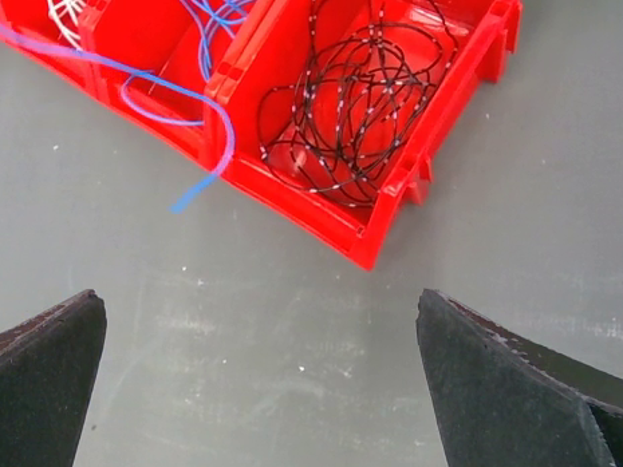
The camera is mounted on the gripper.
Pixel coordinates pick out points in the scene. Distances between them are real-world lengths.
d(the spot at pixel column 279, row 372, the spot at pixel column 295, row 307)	44 mm.
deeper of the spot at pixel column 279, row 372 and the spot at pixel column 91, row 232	The spot at pixel column 91, row 232.
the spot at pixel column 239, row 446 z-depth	344 mm.
